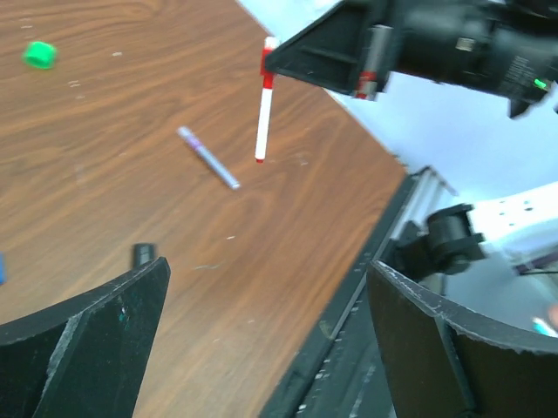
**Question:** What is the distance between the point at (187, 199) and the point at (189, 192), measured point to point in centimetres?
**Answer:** 1.3 centimetres

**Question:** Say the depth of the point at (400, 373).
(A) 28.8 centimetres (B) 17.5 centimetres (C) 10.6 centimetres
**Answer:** (C) 10.6 centimetres

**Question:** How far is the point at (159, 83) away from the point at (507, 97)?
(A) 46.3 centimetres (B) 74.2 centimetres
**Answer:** (A) 46.3 centimetres

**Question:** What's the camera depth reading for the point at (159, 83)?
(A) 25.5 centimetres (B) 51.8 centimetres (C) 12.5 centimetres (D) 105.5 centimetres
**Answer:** (B) 51.8 centimetres

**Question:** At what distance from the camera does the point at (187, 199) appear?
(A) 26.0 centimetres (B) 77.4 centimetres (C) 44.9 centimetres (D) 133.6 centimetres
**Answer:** (C) 44.9 centimetres

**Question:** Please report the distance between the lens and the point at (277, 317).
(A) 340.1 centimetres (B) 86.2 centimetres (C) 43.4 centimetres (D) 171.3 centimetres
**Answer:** (C) 43.4 centimetres

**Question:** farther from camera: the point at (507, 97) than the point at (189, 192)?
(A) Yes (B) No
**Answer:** (B) No

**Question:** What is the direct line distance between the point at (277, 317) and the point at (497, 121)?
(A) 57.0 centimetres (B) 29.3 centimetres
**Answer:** (A) 57.0 centimetres

